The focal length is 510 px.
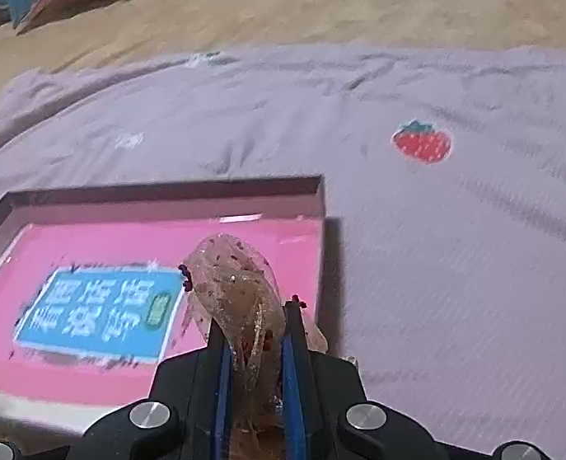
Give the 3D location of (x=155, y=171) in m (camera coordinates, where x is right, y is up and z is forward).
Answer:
(-0.125, 0.056, 0.484)

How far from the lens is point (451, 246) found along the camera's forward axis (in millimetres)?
352

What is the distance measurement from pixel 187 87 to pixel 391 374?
472mm

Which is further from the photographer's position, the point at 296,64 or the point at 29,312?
the point at 296,64

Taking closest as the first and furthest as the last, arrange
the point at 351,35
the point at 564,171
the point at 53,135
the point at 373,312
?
the point at 373,312 < the point at 564,171 < the point at 53,135 < the point at 351,35

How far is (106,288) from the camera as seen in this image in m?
0.363

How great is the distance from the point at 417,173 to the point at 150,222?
0.234m

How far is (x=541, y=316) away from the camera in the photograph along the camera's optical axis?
29.1 cm

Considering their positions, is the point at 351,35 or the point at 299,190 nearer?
the point at 299,190

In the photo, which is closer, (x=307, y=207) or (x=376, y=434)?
(x=376, y=434)

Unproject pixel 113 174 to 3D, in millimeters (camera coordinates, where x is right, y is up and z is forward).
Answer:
(-172, 55, 491)

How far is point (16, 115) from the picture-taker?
0.609m

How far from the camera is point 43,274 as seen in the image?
1.280ft

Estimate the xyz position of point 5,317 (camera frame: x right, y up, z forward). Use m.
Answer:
(-0.218, -0.073, 0.354)

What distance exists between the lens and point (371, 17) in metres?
0.789

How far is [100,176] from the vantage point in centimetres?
49.1

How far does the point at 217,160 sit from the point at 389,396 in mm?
294

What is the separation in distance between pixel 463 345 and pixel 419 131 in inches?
10.01

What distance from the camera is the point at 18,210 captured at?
1.450ft

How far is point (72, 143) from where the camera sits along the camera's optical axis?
0.554 meters

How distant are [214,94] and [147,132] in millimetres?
102

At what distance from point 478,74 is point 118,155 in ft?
1.406

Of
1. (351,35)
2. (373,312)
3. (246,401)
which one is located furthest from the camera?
(351,35)
